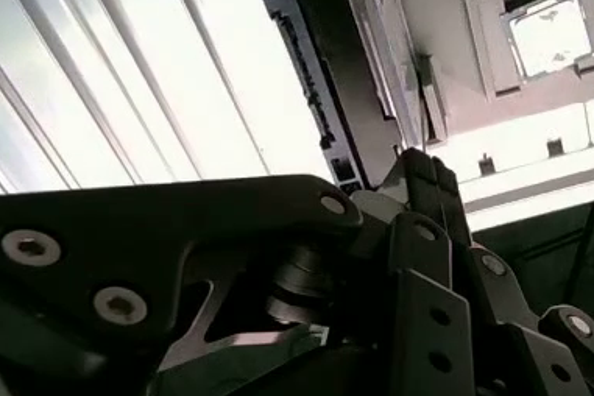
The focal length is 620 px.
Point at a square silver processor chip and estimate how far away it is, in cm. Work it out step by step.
Location: (548, 30)
Opposite edges: (512, 46), (585, 22)
Size in the image = √((585 - 512)² + (46 - 22)²) = 77 px
Actual size ≈ 3.5 cm
Distance = focal length · actual size / size in the image = 620 · 3.5 / 77 = 28.2 cm
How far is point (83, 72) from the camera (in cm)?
33.1
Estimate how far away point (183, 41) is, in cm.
32.1
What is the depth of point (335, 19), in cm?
16.2
